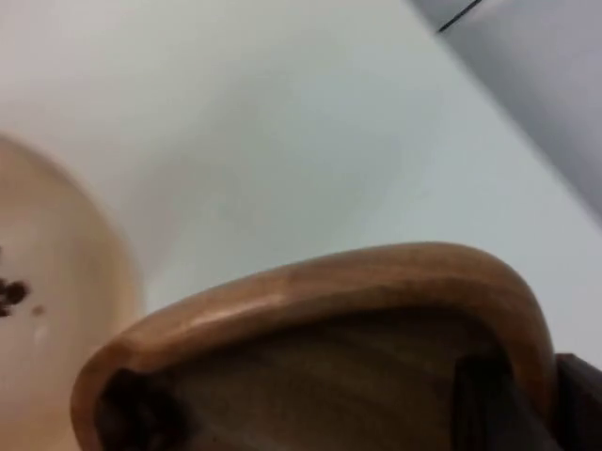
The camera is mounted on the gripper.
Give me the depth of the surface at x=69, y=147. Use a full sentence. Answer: Measured from the camera, the surface at x=69, y=147 is 332 mm away.
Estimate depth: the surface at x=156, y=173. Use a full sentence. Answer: The surface at x=156, y=173 is at a depth of 345 mm.
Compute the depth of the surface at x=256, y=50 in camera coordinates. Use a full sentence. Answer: The depth of the surface at x=256, y=50 is 378 mm.
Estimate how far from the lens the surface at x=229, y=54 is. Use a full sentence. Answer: The camera depth at the surface at x=229, y=54 is 371 mm.
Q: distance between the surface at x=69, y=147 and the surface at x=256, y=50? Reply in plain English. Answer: Straight-line distance, the surface at x=69, y=147 to the surface at x=256, y=50: 134 mm.
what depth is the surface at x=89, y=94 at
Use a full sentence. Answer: The photo places the surface at x=89, y=94 at a depth of 340 mm.
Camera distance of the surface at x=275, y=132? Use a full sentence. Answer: As far as I can tell, the surface at x=275, y=132 is 373 mm from the camera.
